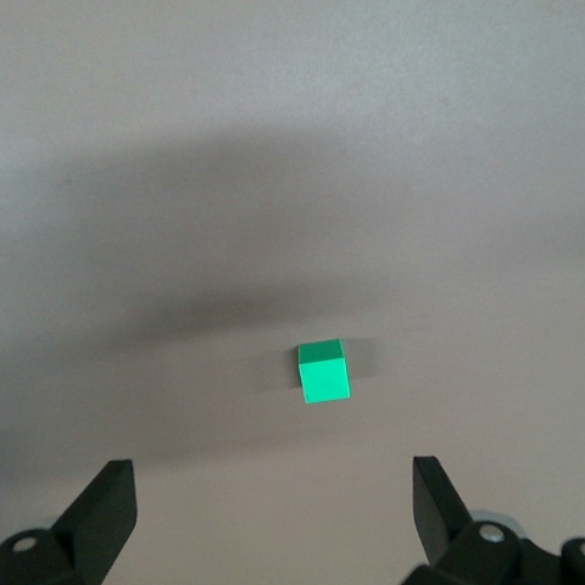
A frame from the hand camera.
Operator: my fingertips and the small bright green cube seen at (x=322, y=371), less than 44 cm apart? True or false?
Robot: True
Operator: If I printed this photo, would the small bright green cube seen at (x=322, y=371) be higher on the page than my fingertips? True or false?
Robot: True
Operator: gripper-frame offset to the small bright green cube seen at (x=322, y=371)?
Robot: Right: 2.5 cm; down: 2.2 cm; forward: 19.6 cm
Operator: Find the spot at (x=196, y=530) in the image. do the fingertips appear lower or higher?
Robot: Higher
